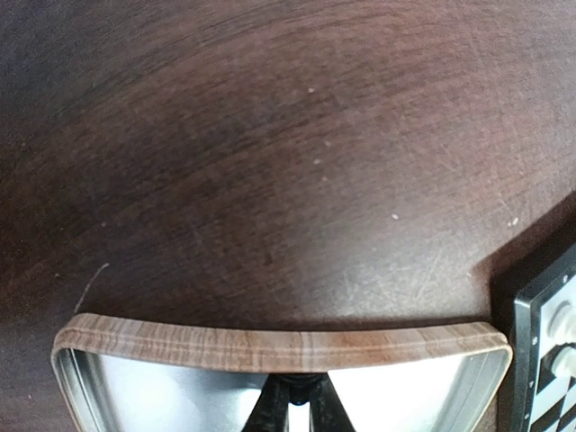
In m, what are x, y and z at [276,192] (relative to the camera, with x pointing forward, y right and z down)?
(0.082, -0.005, -0.009)

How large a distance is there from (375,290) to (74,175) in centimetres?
10.0

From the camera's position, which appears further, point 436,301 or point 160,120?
point 436,301

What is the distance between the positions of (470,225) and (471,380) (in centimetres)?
7.2

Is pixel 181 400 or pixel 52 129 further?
pixel 181 400

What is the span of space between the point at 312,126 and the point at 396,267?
0.05 meters

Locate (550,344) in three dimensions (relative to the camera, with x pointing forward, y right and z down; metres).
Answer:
(0.095, 0.113, 0.053)

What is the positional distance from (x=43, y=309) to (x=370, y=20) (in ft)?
0.47

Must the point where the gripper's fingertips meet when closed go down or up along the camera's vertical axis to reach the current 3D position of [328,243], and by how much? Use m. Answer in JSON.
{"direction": "up", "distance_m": 0.047}

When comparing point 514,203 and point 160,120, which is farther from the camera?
point 514,203

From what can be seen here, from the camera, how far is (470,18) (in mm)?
78

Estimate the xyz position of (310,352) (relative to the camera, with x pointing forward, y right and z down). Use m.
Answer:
(0.085, 0.004, 0.038)

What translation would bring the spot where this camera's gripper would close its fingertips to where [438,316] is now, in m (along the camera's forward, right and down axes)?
(0.007, 0.051, -0.019)

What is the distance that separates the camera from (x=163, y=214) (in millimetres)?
79

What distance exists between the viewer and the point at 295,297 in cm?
9.0

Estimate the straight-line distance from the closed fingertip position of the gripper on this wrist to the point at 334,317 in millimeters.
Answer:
26

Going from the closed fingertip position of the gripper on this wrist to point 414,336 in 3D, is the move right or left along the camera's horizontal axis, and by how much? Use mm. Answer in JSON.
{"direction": "right", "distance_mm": 39}

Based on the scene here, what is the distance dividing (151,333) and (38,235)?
50 millimetres

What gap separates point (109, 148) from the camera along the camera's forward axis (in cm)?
7.3

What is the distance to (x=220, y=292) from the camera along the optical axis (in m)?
0.09

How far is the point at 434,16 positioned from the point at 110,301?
0.14 meters

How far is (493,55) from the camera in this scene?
8.2cm

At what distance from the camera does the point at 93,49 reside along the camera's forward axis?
6.5cm

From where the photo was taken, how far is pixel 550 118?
9.0 cm

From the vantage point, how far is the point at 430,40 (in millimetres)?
78
